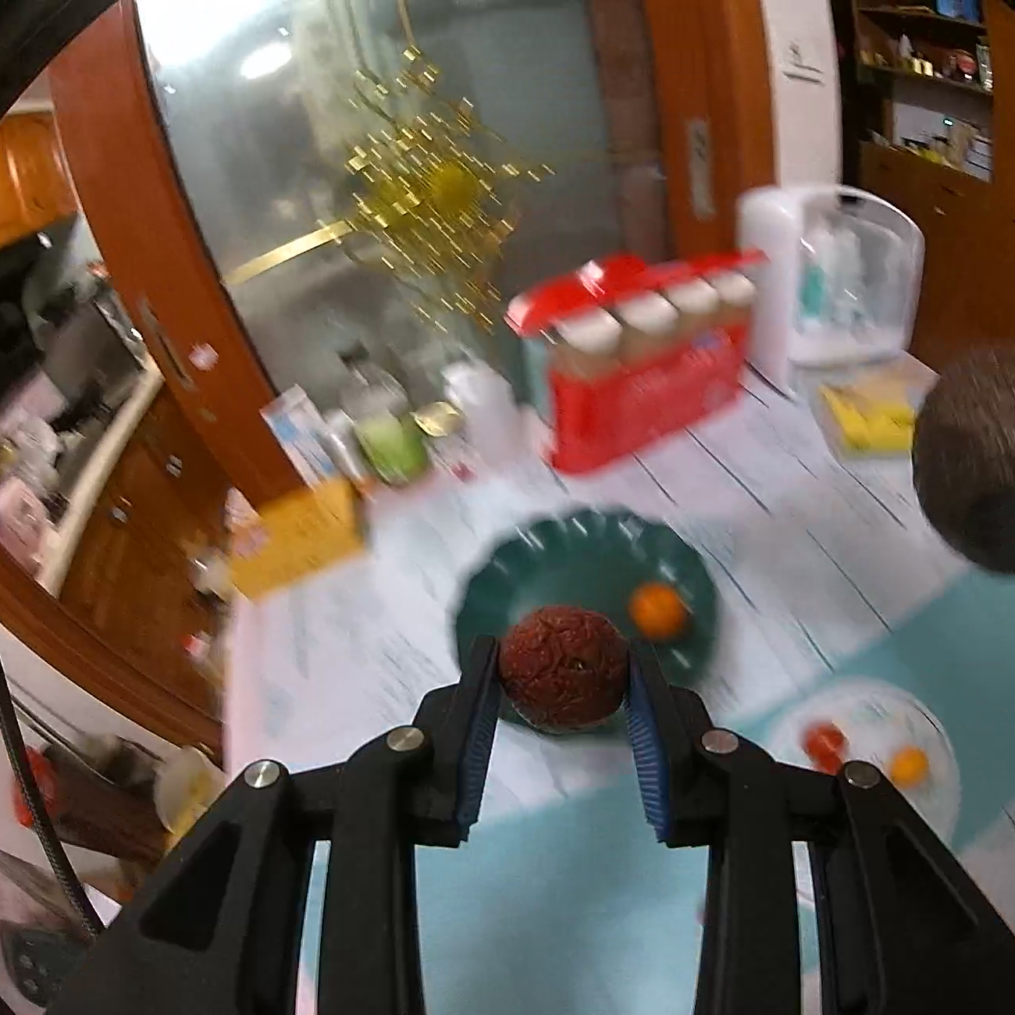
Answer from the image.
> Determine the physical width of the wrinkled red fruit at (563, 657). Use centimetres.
Around 3 cm across.
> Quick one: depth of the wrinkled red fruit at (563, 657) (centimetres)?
The camera is 10 cm from the wrinkled red fruit at (563, 657).
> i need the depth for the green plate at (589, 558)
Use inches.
The green plate at (589, 558) sits about 19 in away.
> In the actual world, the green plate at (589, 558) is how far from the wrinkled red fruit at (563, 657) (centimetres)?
38 cm or so.
